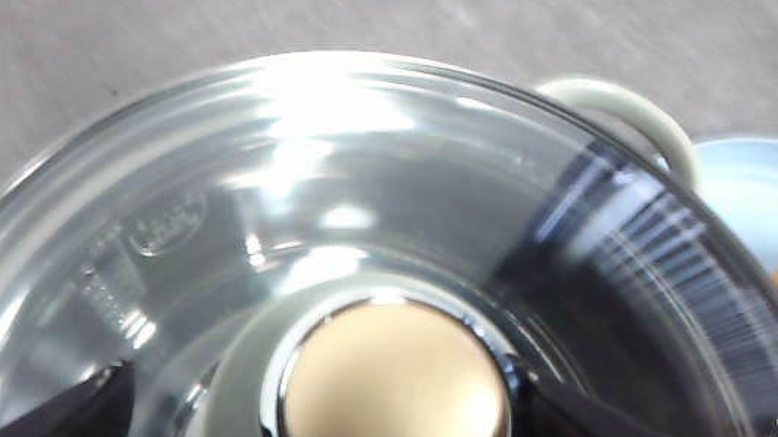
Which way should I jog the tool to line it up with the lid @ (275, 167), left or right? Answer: left
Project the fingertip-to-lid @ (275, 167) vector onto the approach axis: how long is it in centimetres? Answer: around 9.8 cm
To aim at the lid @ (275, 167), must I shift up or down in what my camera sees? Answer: up
